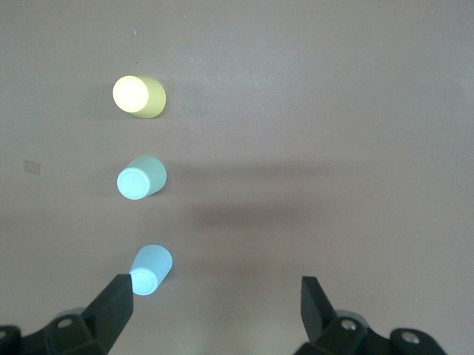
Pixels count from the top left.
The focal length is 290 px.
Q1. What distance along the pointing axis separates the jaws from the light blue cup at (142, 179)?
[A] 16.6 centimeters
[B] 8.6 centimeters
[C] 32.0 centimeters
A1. C

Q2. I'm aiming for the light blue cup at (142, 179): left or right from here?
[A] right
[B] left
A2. B

